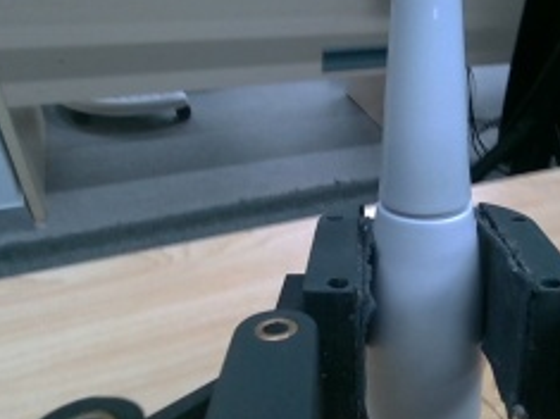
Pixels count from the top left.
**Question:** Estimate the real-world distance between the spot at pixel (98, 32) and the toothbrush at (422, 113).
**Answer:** ~1.28 m

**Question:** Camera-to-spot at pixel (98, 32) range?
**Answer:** ~1.23 m

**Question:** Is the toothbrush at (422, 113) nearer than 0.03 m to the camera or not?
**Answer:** no

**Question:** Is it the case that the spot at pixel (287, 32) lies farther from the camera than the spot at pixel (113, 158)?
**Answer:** no

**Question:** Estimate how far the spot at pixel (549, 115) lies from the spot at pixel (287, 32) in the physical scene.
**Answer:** ~0.73 m

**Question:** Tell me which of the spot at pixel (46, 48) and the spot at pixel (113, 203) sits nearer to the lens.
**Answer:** the spot at pixel (46, 48)

